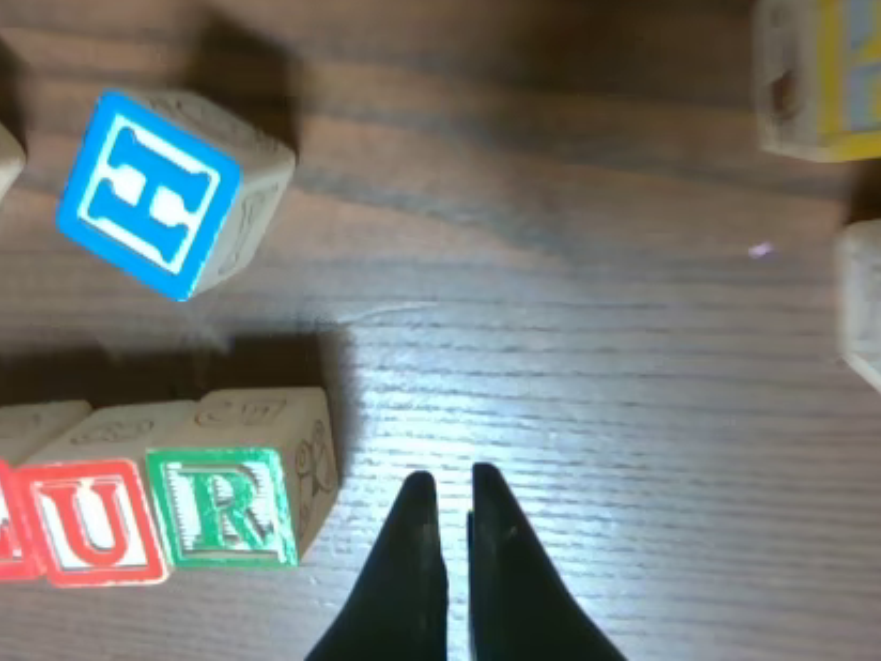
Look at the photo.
Would lifting the green-faced cube @ (242, 465) straight up in the picture leave it on the left side of the image?
[A] no
[B] yes
Answer: B
Starting a slow downward pan at the top of the picture, which would a viewer see before the other: the green-faced cube @ (242, 465) or the blue-framed block @ (152, 187)?
[A] the green-faced cube
[B] the blue-framed block
Answer: B
Would pulling the green-faced cube @ (242, 465) to the right bring it closer to the centre of the photo?
[A] yes
[B] no
Answer: A
